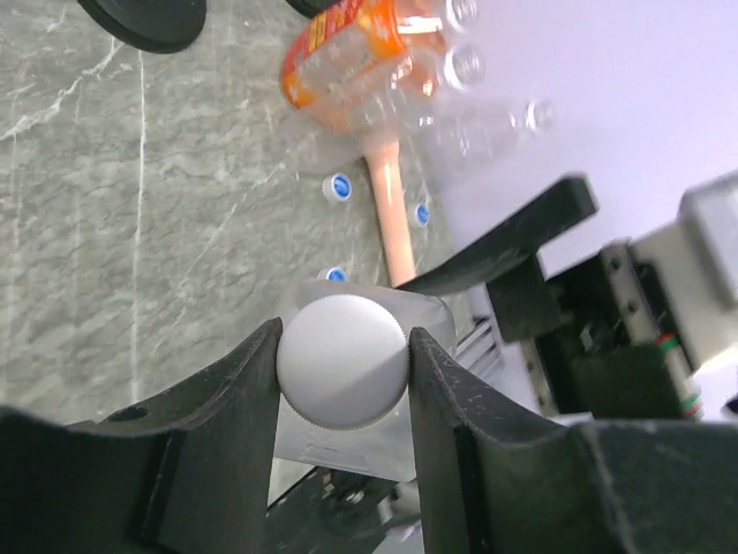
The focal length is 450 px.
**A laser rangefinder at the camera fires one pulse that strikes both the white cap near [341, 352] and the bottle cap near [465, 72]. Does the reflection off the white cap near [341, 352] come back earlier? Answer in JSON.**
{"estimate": "yes"}

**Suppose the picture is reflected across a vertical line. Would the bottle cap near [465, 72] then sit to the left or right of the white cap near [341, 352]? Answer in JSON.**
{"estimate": "left"}

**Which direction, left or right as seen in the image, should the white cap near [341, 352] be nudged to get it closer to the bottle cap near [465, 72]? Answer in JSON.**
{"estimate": "right"}

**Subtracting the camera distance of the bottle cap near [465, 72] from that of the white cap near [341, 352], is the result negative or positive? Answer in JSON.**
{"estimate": "negative"}

